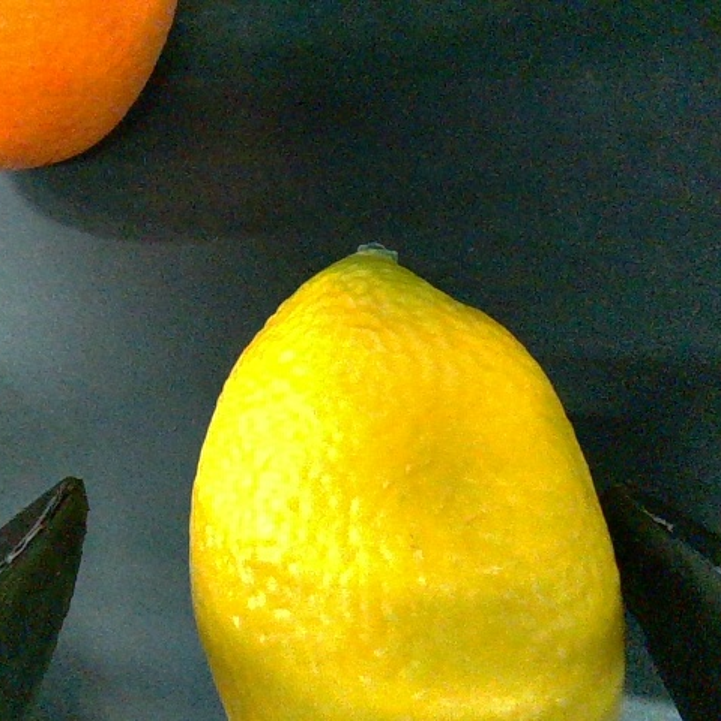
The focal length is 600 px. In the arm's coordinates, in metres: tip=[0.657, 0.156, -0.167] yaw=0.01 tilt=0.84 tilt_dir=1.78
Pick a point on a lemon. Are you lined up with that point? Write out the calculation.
Lemon: pixel (403, 497)
Where the gripper would land, going straight down: (337, 501)
Gap right in the picture ≈ 0.011 m
Gap up in the picture ≈ -0.002 m
Picture right, in the arm's axes = (cos(yaw), sin(yaw)) = (cos(0.01), sin(0.01)) = (1.000, 0.010)
Picture up, in the arm's axes = (-sin(yaw), cos(yaw)) = (-0.010, 1.000)
Move = gap right × picture right + gap up × picture up = 0.011 × (1.000, 0.010) + (-0.002) × (-0.010, 1.000) = (0.011, -0.002) m
Goal = tip + move = (0.657, 0.156) + (0.011, -0.002) = (0.668, 0.154) m
Length of the move = √(0.011² + (-0.002)²) = 0.011 m
Lined up (within 0.02 m)? 0.011 < 0.02, so yes
